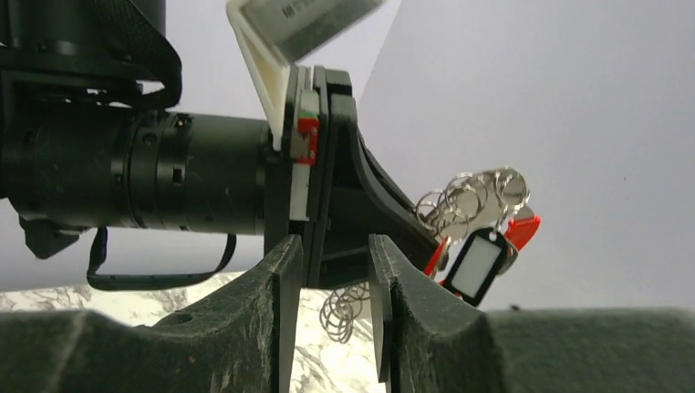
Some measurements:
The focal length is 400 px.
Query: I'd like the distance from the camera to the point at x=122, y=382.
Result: 0.041 metres
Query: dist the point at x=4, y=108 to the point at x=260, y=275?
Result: 0.139 metres
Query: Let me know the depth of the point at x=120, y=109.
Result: 0.168 metres
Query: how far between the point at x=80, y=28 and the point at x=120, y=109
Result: 0.033 metres
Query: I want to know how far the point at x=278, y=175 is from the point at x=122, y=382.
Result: 0.117 metres
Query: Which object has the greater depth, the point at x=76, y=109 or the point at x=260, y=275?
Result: The point at x=76, y=109
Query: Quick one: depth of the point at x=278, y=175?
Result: 0.155 metres
